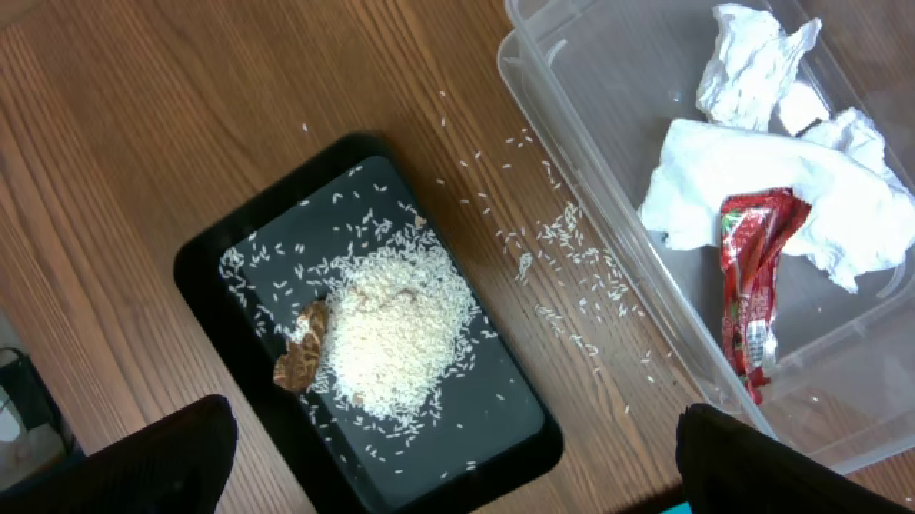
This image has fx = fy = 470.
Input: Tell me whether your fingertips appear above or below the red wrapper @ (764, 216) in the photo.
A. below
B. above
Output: A. below
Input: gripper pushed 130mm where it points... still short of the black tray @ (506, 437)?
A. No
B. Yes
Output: B. Yes
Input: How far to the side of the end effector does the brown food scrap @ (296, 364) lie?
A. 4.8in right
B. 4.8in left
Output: B. 4.8in left
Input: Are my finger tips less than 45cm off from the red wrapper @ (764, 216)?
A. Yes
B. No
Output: A. Yes
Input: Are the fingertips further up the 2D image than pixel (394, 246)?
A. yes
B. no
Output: B. no
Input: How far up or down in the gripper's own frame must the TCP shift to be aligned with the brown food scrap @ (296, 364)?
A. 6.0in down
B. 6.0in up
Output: A. 6.0in down
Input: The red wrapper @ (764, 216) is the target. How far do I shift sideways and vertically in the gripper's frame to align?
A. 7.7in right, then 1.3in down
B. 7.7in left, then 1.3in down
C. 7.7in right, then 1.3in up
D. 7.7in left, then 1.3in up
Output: A. 7.7in right, then 1.3in down
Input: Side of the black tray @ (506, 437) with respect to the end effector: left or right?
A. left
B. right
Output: B. right
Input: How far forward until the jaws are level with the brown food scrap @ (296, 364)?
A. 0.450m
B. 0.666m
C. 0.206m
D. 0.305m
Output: C. 0.206m
